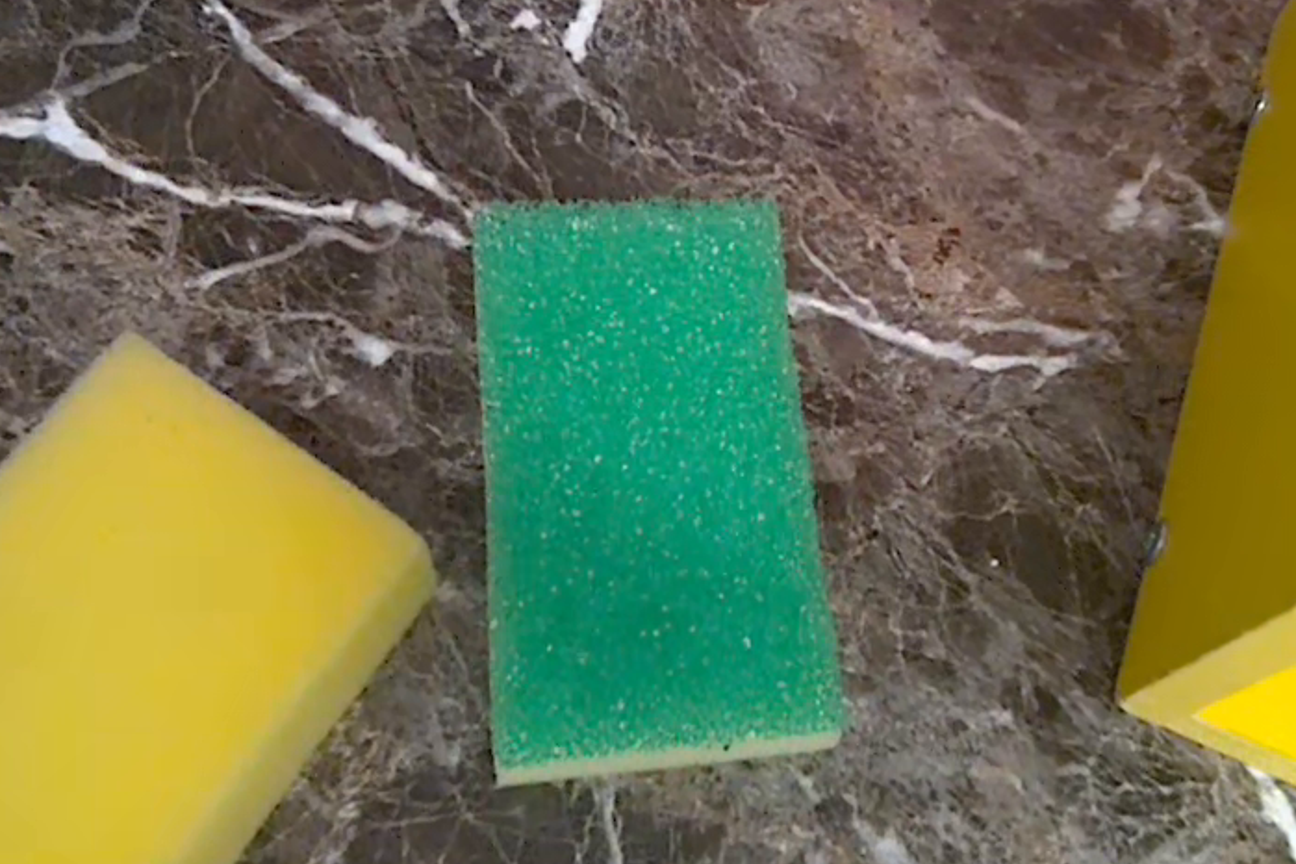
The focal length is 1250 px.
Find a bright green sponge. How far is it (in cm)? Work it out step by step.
Position in the image: (655, 495)
Opposite edges: (648, 200), (671, 769)
Apparent size = √((671 − 648)² + (769 − 200)²) = 569 px
Real size ≈ 11.6 cm
Depth = focal length × real size ÷ apparent size = 1250 × 11.6 ÷ 569 = 25.5 cm
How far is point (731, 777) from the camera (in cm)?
25.9
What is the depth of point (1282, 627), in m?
0.217
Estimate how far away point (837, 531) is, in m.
0.283
